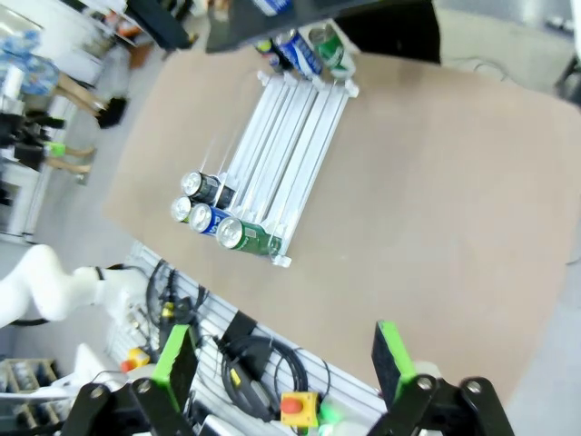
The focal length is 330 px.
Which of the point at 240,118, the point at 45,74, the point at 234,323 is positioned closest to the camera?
the point at 240,118

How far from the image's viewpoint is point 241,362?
774mm

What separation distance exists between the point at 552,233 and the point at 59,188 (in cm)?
426.1

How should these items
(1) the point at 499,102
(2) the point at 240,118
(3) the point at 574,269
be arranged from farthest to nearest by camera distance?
(3) the point at 574,269
(2) the point at 240,118
(1) the point at 499,102

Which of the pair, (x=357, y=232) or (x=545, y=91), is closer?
(x=357, y=232)

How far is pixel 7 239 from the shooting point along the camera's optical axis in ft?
10.37

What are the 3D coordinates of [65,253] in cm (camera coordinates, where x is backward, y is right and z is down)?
(-285.8, -234.1, 27.9)

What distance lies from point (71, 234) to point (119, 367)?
2.46 metres

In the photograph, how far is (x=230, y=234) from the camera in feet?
1.70

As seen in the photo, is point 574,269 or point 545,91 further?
point 545,91

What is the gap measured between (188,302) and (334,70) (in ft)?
2.37

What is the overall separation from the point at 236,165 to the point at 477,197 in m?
0.50

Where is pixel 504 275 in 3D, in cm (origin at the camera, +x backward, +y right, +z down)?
(-44.3, 33.5, 7.7)

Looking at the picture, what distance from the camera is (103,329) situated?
7.638ft

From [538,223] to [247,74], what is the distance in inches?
28.48

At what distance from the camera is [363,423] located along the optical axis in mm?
610

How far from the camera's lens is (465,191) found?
495 millimetres

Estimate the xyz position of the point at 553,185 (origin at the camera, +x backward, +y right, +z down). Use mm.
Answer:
(-422, 433, -68)

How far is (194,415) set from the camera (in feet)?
2.63

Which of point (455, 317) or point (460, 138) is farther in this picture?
point (460, 138)

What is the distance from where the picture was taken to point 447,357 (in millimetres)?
461

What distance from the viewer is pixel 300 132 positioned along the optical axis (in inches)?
25.87

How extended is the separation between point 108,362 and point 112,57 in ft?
10.40
